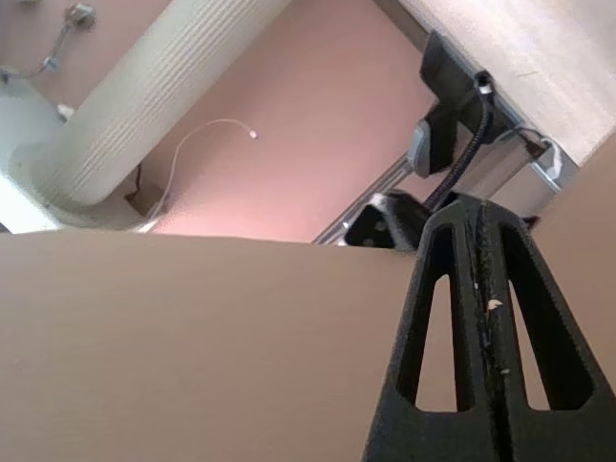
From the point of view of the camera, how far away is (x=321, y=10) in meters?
1.460

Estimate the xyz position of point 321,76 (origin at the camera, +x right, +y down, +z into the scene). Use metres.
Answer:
(0.038, -0.365, 1.481)

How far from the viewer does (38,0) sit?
5.284 ft

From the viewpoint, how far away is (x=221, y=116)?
5.061 feet

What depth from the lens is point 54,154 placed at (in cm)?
137.4

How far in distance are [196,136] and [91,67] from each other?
0.310 meters

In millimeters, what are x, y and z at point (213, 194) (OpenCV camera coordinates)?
(-222, -90, 1577)

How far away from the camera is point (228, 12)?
1.218 m

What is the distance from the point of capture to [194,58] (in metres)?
1.264

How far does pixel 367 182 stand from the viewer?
58.83 inches

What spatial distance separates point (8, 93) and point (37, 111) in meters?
0.069

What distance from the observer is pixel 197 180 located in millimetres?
1580

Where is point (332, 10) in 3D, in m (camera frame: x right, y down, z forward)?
(0.063, -0.514, 1.455)

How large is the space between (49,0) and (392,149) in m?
0.893

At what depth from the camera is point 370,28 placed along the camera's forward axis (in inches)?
56.87
